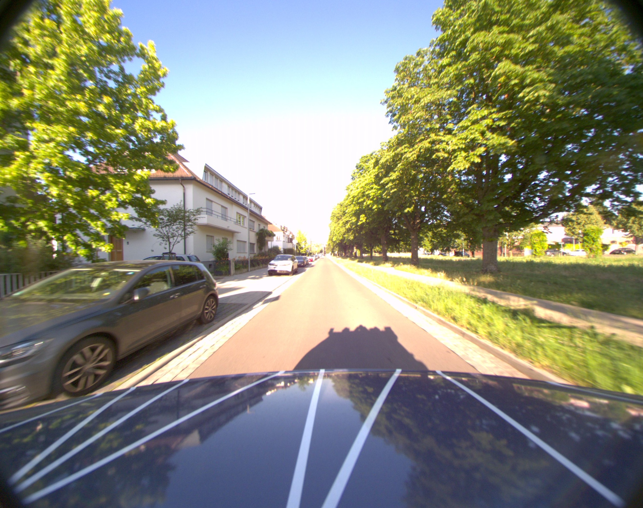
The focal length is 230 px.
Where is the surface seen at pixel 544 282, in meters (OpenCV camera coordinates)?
(9.28, 1.08, 9.44)

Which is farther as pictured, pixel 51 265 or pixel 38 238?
pixel 38 238

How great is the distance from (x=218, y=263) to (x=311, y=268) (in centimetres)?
1112

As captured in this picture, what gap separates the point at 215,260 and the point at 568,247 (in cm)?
7419

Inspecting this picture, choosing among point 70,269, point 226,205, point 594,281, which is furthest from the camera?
point 226,205

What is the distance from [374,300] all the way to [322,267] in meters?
18.9

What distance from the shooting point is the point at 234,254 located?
940 inches

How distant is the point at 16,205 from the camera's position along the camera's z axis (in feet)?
20.0

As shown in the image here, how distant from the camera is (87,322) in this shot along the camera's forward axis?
2701 millimetres

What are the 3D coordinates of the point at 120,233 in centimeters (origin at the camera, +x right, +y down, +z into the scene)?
(-681, -77, 762)

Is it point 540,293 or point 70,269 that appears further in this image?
point 540,293

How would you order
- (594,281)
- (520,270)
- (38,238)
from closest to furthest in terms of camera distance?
(38,238) → (594,281) → (520,270)

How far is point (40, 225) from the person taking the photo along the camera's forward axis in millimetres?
5685

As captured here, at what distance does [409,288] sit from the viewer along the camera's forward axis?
9635 millimetres

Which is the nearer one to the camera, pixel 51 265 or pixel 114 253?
pixel 51 265

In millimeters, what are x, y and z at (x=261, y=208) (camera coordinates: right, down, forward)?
(-10097, -7882, 37439)

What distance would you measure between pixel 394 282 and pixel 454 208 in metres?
4.53

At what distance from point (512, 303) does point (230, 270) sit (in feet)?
52.4

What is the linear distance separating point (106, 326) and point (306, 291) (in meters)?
7.87

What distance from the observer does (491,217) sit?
9.71 m

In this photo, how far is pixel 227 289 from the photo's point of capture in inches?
440

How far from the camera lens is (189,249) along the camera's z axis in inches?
686

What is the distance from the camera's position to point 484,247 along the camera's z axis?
11394 mm
